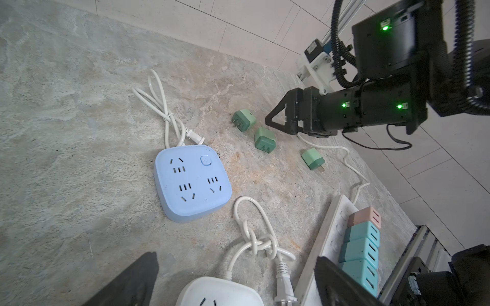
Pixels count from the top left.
What lateral correction lines the TCP up with the white power strip @ (327,244)? Roughly is fine.
Answer: right: 16 centimetres
Okay so which is closer to the fingers, the blue USB block @ (189,173) or the blue cube socket @ (359,249)?
Answer: the blue USB block
How far to go forward till I'm level with the white power strip @ (327,244)? Roughly is fine.
Answer: 14 centimetres
